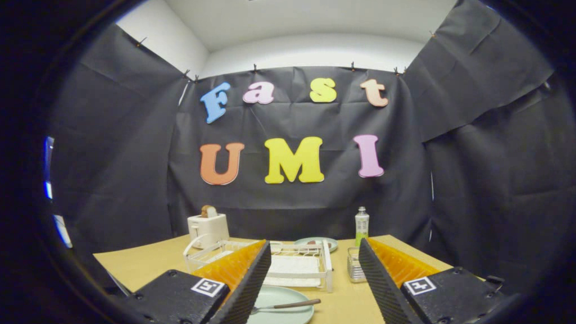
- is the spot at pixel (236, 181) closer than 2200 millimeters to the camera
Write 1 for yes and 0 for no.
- 1
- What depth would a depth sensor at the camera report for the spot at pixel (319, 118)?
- 1159 millimeters
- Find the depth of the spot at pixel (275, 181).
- 1075 millimeters
